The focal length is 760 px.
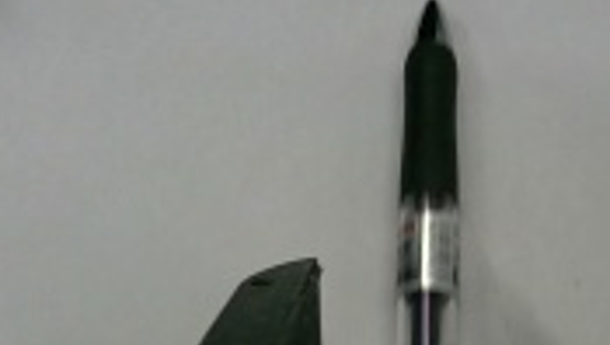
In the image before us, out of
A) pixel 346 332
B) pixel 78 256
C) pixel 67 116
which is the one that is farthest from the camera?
pixel 67 116

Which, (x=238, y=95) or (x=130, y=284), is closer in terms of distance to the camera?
(x=130, y=284)

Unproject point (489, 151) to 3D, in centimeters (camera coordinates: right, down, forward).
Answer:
(3.9, -0.5, 15.8)

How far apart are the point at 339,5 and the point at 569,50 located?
0.183 ft

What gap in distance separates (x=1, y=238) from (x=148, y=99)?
4.3 centimetres

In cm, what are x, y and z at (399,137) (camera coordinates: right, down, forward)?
(2.1, -0.7, 16.4)

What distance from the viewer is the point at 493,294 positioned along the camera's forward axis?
5.53 inches

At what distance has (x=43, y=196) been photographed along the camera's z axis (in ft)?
0.56

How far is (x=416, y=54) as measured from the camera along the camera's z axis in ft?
0.56

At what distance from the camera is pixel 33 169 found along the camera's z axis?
0.18 m

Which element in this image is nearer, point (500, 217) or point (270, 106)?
point (500, 217)

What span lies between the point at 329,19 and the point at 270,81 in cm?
2.2

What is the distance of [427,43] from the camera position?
0.17 metres

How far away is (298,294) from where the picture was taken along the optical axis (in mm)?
89

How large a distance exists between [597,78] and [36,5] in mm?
137

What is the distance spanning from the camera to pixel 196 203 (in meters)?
0.16

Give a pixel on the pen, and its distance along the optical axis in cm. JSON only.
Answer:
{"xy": [427, 266], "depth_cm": 14.2}

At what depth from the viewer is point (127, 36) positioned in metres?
0.20
